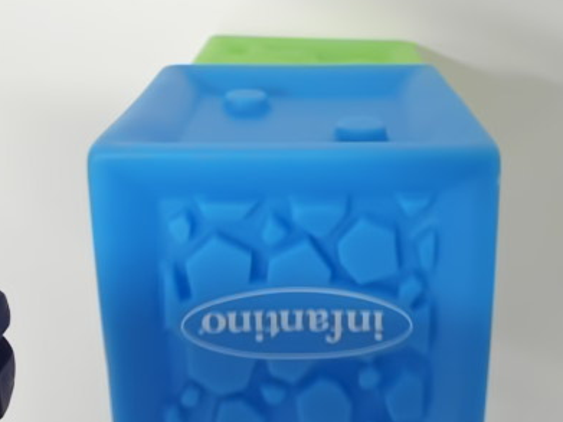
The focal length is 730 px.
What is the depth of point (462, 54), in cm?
19.4
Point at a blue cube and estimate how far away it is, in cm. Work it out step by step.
Pixel: (295, 218)
Edge pixels: (97, 265), (493, 265)
Size in the image = 493 - 97 = 396 px
True size ≈ 5.1 cm
Depth = focal length · true size / size in the image = 730 · 5.1 / 396 = 9.4 cm
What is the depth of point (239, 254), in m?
0.094
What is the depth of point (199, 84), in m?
0.128
